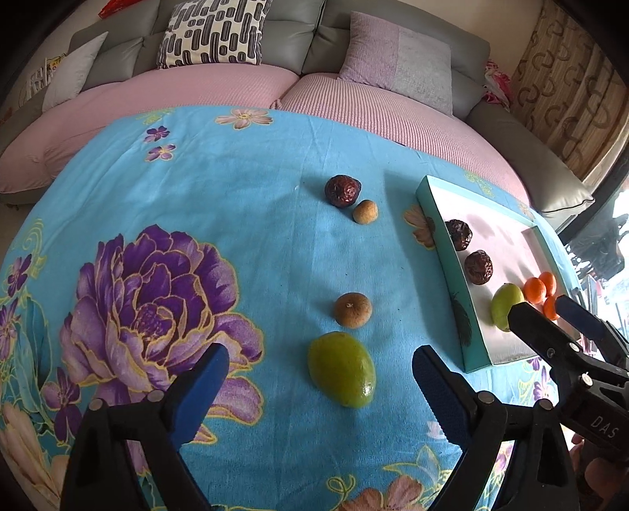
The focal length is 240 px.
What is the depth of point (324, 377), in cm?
12.8
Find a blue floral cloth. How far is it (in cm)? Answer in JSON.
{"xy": [177, 220], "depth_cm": 18.1}
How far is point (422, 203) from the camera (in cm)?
25.8
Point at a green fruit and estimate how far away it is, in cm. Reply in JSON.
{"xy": [341, 369], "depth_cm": 12.6}
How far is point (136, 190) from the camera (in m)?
0.186
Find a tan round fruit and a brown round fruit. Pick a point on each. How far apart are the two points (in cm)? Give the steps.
Tan round fruit: at (365, 212), depth ≈ 21.7 cm
Brown round fruit: at (353, 309), depth ≈ 15.7 cm
Difference in the image plane ≈ 8.5 cm
Depth difference = 21.7 - 15.7 = 6.0 cm
Straight-line distance = √(difference in the image plane² + depth difference²) = √(8.5² + 6.0²) = 10.4 cm
